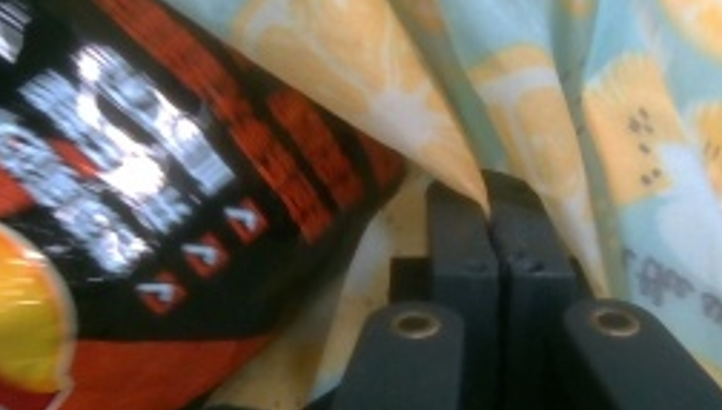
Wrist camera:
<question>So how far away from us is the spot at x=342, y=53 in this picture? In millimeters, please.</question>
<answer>~90 millimeters</answer>
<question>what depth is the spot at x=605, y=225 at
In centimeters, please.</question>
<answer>~9.1 centimeters</answer>
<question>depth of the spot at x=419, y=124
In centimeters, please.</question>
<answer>~9.2 centimeters</answer>
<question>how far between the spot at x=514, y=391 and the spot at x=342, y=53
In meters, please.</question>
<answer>~0.052 meters</answer>
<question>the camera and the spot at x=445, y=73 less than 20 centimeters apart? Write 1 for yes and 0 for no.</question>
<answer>1</answer>
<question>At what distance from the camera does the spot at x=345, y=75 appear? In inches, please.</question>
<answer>~3.6 inches</answer>
